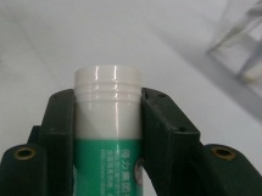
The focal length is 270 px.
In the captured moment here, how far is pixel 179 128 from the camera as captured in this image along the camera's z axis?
0.071 m

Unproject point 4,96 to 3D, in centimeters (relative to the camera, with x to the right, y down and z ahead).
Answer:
(-11.8, -0.1, 23.1)

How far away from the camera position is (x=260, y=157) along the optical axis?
22.5cm

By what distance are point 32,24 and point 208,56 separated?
0.196m

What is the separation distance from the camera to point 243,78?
268 mm

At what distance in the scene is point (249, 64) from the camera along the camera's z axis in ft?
0.837

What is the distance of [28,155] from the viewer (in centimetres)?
6.1

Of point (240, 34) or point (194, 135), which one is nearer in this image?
point (194, 135)

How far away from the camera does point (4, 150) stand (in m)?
0.202

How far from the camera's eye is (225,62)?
278 millimetres

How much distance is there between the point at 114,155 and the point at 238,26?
212mm

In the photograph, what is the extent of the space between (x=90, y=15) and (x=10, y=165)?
0.912 feet

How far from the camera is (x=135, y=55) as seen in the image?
278mm

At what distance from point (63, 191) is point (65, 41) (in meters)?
0.237

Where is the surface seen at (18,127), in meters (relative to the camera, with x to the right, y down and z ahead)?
(-0.096, 0.025, 0.215)

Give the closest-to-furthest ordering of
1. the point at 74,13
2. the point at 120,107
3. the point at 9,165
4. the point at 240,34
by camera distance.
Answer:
the point at 9,165, the point at 120,107, the point at 240,34, the point at 74,13

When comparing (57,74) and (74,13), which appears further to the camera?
(74,13)

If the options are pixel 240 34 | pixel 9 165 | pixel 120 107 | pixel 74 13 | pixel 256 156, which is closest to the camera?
pixel 9 165

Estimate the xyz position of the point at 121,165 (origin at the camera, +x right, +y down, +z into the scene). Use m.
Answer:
(-0.003, 0.019, 0.076)

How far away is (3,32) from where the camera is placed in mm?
279

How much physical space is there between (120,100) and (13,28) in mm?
256

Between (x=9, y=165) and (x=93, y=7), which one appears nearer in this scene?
(x=9, y=165)

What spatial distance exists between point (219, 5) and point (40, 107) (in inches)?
9.70
